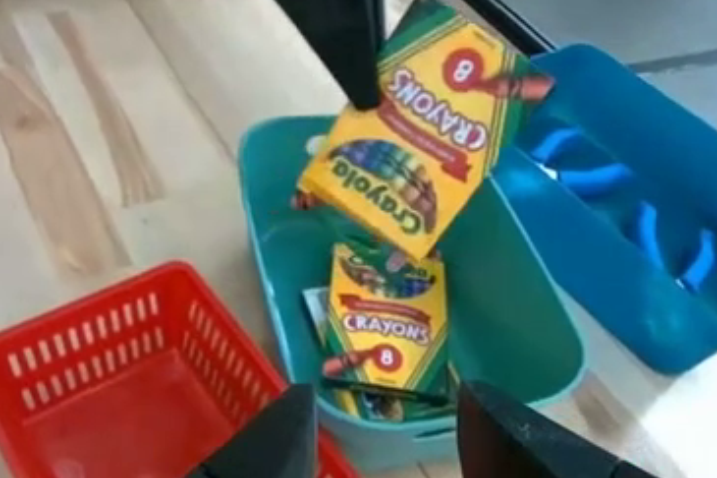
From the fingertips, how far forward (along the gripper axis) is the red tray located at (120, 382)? 209 millimeters.
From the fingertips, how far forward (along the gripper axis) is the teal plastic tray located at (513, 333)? 245 millimeters.
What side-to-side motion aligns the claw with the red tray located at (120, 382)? Left by 126 millimeters.
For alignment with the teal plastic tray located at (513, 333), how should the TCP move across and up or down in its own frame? Right by 89 millimeters / down by 86 millimeters.
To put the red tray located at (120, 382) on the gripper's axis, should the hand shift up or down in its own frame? Down.
